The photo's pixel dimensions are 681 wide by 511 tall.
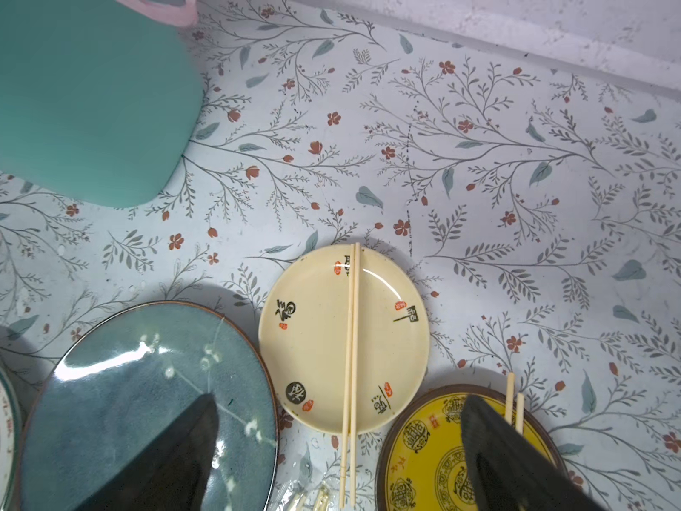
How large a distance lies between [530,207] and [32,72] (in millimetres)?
409

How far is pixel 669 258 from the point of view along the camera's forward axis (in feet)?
0.910

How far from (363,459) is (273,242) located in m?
0.205

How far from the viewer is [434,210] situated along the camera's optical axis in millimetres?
298

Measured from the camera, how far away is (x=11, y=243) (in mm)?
309

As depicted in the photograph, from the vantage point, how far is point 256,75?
346mm

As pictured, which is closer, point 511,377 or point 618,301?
point 511,377

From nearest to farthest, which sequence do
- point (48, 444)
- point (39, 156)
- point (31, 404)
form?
point (39, 156) < point (48, 444) < point (31, 404)

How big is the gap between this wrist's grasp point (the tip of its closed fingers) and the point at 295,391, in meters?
0.175

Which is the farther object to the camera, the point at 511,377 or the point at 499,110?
the point at 499,110

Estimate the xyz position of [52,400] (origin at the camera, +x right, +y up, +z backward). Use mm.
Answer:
(-248, -117, -247)

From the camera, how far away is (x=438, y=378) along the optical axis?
26.2 cm

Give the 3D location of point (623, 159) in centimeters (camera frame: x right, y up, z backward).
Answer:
(30.1, 9.5, -30.2)

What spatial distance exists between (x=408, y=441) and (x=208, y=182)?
1.025ft

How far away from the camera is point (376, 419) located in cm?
24.2

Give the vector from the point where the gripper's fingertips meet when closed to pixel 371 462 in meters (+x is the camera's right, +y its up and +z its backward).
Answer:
(0.027, -0.117, -0.153)

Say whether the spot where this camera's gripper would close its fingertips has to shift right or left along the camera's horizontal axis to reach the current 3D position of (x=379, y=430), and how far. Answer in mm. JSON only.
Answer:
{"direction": "right", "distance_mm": 34}

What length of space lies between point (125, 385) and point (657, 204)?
54.3 centimetres

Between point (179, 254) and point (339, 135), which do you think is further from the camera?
point (339, 135)

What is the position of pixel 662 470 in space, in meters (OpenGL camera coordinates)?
(0.267, -0.166, -0.240)

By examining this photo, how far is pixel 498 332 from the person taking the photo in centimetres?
26.9

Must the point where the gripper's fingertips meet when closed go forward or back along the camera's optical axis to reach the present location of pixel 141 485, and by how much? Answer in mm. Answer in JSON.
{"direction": "back", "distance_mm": 34}

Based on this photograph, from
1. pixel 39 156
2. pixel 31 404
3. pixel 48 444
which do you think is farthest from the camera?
pixel 31 404

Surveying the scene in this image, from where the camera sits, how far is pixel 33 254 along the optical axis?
305mm

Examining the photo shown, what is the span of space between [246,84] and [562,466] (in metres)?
0.469

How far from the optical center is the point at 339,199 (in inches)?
12.03

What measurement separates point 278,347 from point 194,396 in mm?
84
